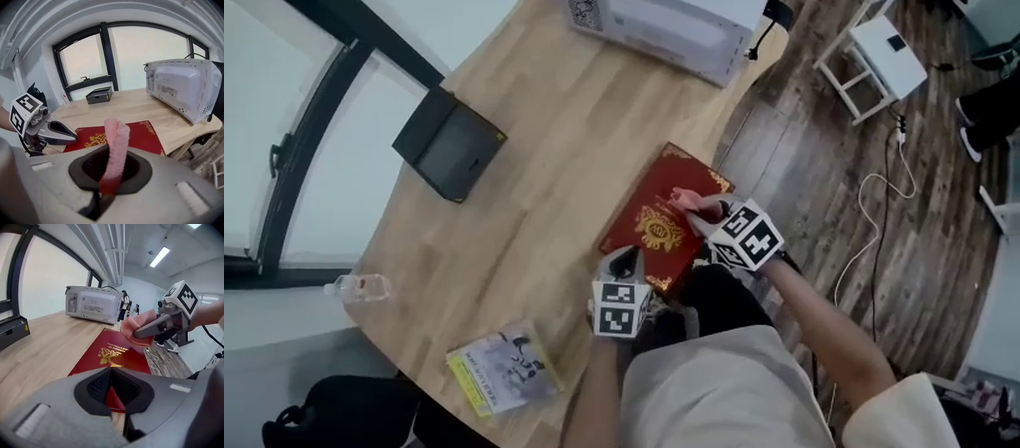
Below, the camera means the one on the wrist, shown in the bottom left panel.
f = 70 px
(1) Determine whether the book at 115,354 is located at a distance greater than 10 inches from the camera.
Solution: nope
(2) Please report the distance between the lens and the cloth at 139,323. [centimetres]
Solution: about 17.5 centimetres
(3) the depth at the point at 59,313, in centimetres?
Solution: about 54.9 centimetres
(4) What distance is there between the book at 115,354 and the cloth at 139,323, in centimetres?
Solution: about 11.0 centimetres
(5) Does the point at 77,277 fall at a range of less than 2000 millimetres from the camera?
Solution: yep
